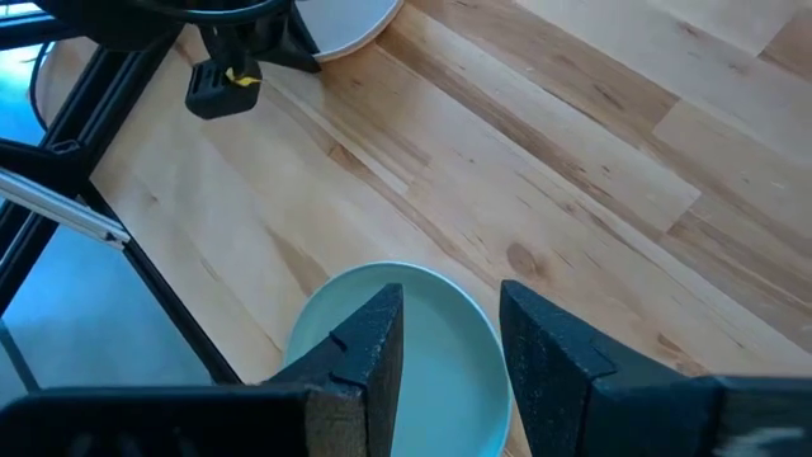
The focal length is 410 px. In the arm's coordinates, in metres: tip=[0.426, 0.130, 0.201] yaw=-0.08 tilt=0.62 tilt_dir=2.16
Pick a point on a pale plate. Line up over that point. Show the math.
Pale plate: at (452, 423)
Where the gripper would land: (545, 283)
Error right in the image: about -0.070 m
Error up in the image: about -0.105 m
Image right, in the arm's axes = (cos(yaw), sin(yaw)) = (cos(-0.08), sin(-0.08)) = (0.997, -0.080)
Image up, in the arm's axes = (-sin(yaw), cos(yaw)) = (0.080, 0.997)
Move = error right * image right + error up * image up = -0.070 * (0.997, -0.080) + (-0.105) * (0.080, 0.997) = (-0.078, -0.099) m
Target = tip + move = (0.426, 0.130) + (-0.078, -0.099) = (0.348, 0.031) m
Distance to move = sqrt((-0.078)^2 + (-0.099)^2) = 0.126 m
Already lined up (within 0.02 m)? 0.126 >= 0.02, so no
